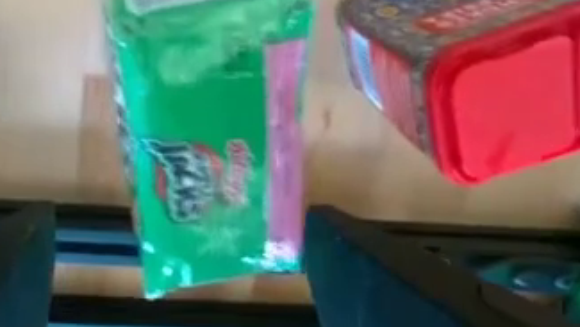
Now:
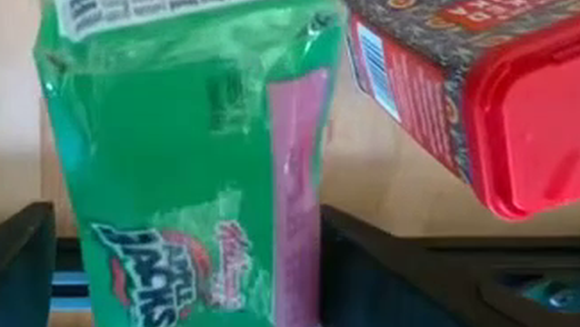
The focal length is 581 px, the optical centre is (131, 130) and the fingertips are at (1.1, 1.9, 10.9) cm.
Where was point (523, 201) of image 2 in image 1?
[472, 169]
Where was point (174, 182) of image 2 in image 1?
[200, 111]
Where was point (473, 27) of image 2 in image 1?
[439, 32]
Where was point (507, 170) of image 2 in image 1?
[458, 143]
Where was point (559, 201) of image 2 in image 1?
[501, 171]
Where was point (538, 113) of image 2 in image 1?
[481, 98]
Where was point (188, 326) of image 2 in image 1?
[208, 218]
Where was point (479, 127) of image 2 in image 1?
[436, 107]
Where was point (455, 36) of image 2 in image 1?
[424, 38]
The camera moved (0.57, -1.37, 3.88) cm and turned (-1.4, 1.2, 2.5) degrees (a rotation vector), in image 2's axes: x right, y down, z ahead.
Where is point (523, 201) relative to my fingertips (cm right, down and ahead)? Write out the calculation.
In image 1: (472, 169)
Lens distortion: small
Without the rotation = (472, 169) rotated by (1.4, -1.2, -2.5) degrees = (457, 140)
Shift in x = 457 − 523 = -66 px
Pixels from centre = 457 − 131 = 326 px
Depth = (focal length × move right − pixels from centre × move ahead) / shift = (581 × 0.57 − 326 × 3.88) / (-66) = (331.17 − 1264.88) / (-66) = -933.71 / (-66) = 14.1 cm
Right of the camera = (x − centre x) × depth / focal length = (523 − 131) × 14.1 / 581 = 9.5 cm
Down from the camera = (y − centre y) × depth / focal length = (201 − 130) × 14.1 / 581 = 1.7 cm
From the fingertips = (right, down, depth) − fingertips = (9.5, 1.7, 14.1) − (1.1, 1.9, 10.9) = (8.4, -0.2, 3.2) cm
Would closing now pinch that exact spot? no
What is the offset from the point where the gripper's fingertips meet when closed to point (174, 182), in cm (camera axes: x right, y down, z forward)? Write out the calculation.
In image 1: (200, 111)
Lens distortion: small
Without the rotation = (200, 111) rotated by (1.4, -1.2, -2.5) degrees = (187, 94)
Shift in y = 94 − 182 = -88 px
Pixels from centre = 94 − 130 = -36 px
Depth = (focal length × move down − pixels from centre × move ahead) / shift = (581 × (-1.37) − (-36) × 3.88) / (-88) = (-795.97 − (-139.68)) / (-88) = -656.29 / (-88) = 7.5 cm
Right of the camera = (x − centre x) × depth / focal length = (174 − 131) × 7.5 / 581 = 0.6 cm
Down from the camera = (y − centre y) × depth / focal length = (182 − 130) × 7.5 / 581 = 0.7 cm
From the fingertips = (right, down, depth) − fingertips = (0.6, 0.7, 7.5) − (1.1, 1.9, 10.9) = (-0.5, -1.2, -3.4) cm
Would closing now pinch that exact spot? no
